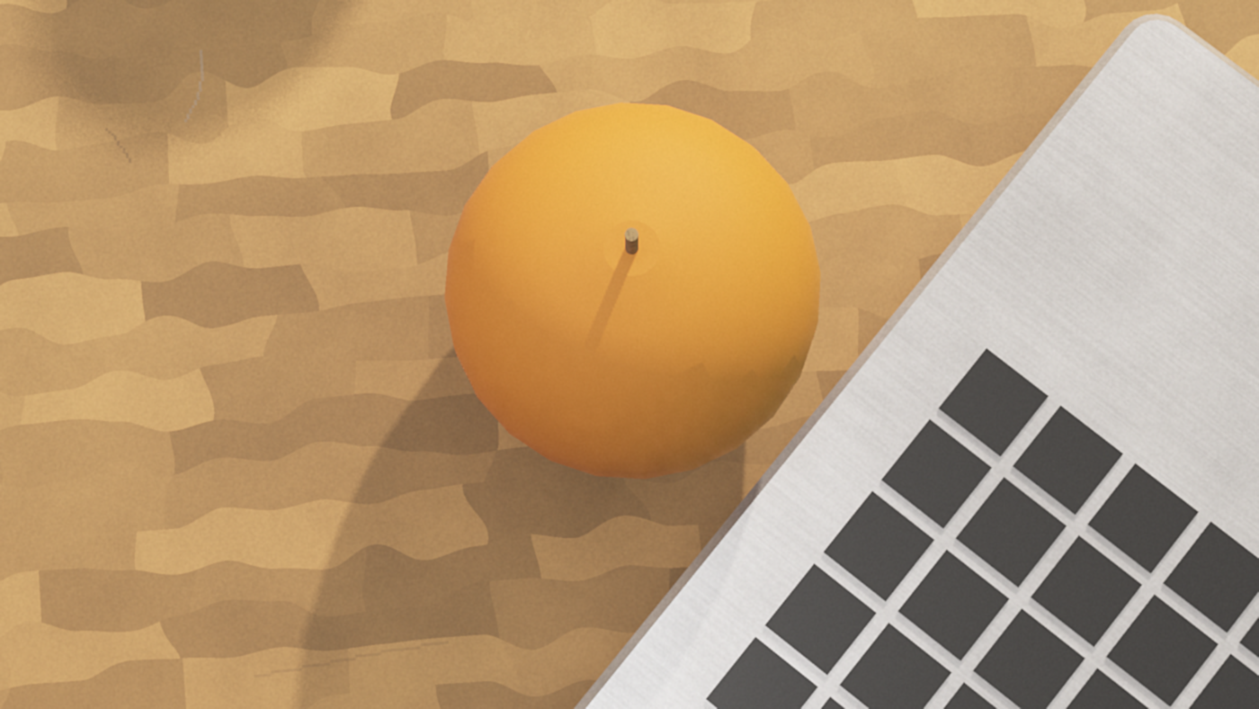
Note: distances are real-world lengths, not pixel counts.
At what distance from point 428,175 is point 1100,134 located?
141mm

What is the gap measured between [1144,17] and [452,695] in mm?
202

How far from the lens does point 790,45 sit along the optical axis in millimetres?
602

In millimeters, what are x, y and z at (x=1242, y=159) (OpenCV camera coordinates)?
(127, -40, 584)

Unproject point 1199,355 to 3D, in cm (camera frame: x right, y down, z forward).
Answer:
(11.7, 0.0, 57.5)

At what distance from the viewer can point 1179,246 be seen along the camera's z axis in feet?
1.902

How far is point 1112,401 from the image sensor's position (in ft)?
1.880

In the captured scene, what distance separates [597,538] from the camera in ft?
1.902

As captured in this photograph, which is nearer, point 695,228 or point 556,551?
point 695,228

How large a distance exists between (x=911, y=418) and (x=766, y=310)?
0.188 ft

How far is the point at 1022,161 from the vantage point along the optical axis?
1.919 feet

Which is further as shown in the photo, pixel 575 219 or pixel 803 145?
pixel 803 145

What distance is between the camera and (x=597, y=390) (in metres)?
0.526

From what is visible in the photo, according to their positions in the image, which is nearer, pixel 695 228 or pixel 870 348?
pixel 695 228

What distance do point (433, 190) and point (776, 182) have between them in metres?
0.087

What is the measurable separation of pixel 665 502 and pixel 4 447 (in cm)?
13.8

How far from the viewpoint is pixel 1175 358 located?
0.575 meters

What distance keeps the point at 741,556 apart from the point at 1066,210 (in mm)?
99

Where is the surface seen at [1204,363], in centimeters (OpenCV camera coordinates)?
(11.8, 0.2, 57.5)

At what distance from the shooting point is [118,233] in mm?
594

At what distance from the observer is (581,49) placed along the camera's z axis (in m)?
0.602
